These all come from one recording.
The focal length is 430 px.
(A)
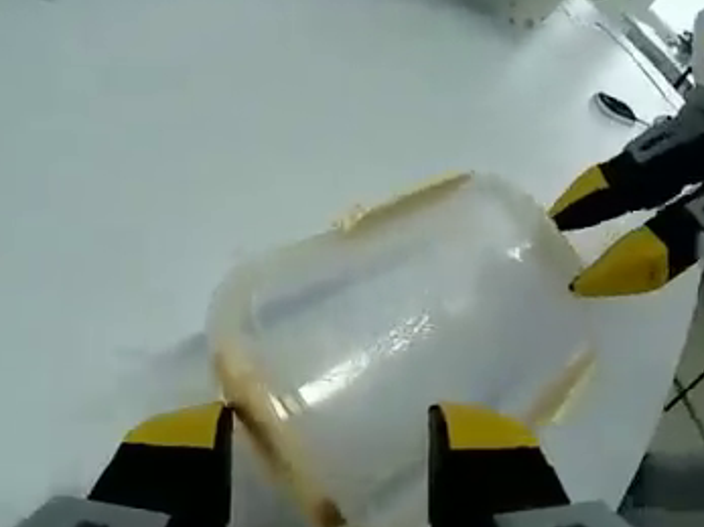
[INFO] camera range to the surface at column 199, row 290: 0.203 m
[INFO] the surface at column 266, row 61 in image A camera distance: 0.307 m
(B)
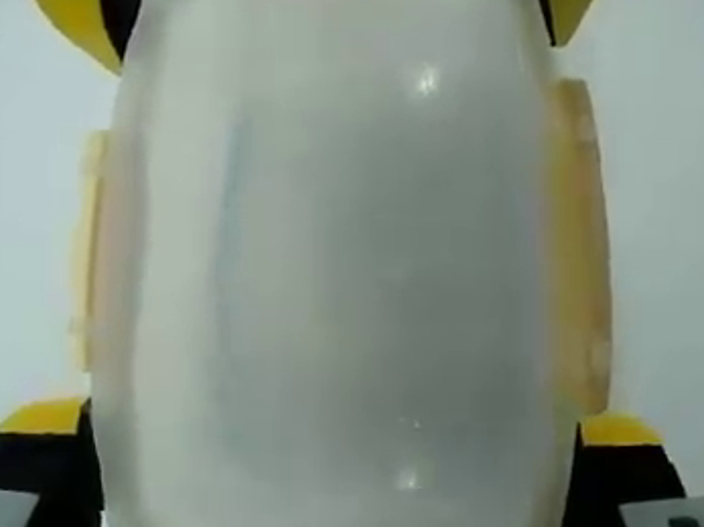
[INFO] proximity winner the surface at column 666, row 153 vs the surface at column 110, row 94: The surface at column 666, row 153
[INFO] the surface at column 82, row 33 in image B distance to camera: 0.082 m
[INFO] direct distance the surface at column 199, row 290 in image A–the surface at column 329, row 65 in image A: 0.231 m
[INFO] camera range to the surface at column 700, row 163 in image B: 0.126 m
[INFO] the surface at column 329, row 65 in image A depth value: 0.336 m
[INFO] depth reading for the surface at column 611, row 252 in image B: 0.134 m
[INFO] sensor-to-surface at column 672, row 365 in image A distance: 0.332 m
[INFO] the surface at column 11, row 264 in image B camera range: 0.196 m
